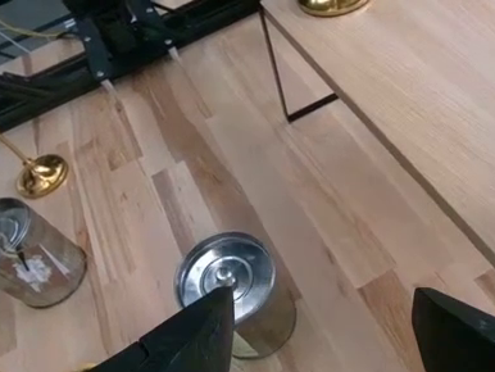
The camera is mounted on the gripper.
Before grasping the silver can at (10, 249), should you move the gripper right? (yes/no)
No.
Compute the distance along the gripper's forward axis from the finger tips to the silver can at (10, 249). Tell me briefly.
Still 23.2 cm.
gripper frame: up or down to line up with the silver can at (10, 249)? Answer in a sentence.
Move down.
